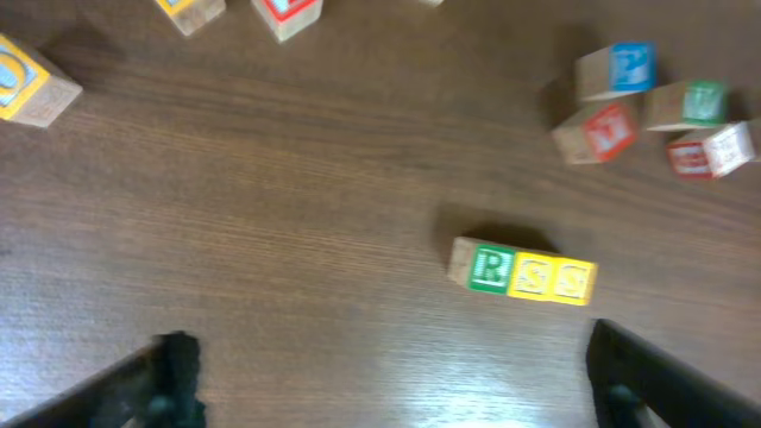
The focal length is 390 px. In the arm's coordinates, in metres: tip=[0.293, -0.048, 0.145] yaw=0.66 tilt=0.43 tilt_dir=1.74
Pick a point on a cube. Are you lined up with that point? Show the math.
Cube: pixel (614, 70)
Spot straight below the gripper: (326, 246)
Gap right in the picture ≈ 0.189 m
Gap up in the picture ≈ 0.118 m
Picture right, in the arm's axes = (cos(yaw), sin(yaw)) = (cos(0.66), sin(0.66)) = (0.790, 0.613)
Picture up, in the arm's axes = (-sin(yaw), cos(yaw)) = (-0.613, 0.790)
Move = gap right × picture right + gap up × picture up = 0.189 × (0.790, 0.613) + 0.118 × (-0.613, 0.790) = (0.077, 0.209) m
Goal = tip + move = (0.293, -0.048) + (0.077, 0.209) = (0.370, 0.161) m
Length of the move = √(0.077² + 0.209²) = 0.223 m
Lined up (within 0.02 m)? 0.223 ≥ 0.02, so no
